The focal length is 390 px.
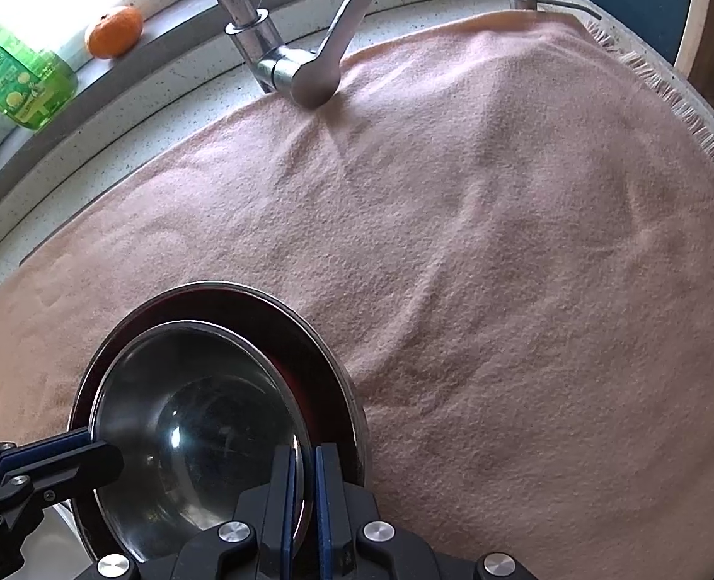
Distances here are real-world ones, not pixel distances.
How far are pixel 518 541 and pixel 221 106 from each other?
0.446m

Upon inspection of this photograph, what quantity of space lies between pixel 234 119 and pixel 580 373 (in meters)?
0.303

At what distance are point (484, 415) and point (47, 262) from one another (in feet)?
1.303

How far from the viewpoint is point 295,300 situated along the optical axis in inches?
8.47

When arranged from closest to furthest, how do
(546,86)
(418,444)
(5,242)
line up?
(418,444) < (546,86) < (5,242)

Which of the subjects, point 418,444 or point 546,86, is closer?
point 418,444

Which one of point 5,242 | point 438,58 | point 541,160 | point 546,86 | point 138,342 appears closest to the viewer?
point 138,342

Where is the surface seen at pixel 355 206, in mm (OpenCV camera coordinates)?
(0, -50, 233)

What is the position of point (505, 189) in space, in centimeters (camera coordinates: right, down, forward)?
(8.8, -6.1, 21.4)

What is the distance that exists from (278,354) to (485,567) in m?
0.098

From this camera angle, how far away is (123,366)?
0.470 ft

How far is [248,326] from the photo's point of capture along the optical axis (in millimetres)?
142

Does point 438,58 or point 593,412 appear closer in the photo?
point 593,412

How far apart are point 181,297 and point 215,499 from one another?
9.0 cm

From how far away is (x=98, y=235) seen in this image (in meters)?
0.288

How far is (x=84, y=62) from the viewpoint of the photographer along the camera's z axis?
38.2 cm

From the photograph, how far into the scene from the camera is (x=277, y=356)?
0.438 feet

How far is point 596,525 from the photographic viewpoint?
0.139 metres

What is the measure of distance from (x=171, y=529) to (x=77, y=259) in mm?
263

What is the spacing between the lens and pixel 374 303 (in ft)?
0.674

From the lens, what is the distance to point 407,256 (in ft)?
0.696

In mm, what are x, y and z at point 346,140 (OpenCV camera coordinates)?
(-4, -102, 252)

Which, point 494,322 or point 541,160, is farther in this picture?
point 541,160
